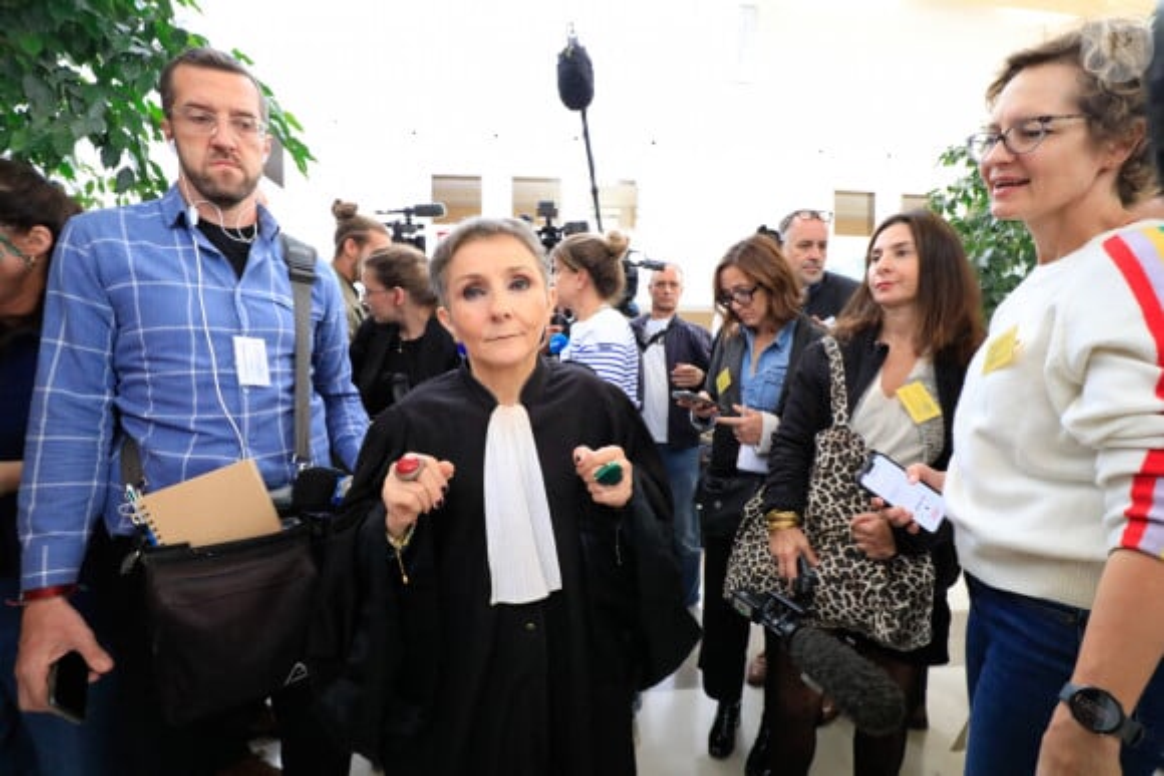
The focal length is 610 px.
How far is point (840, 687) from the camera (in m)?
0.80
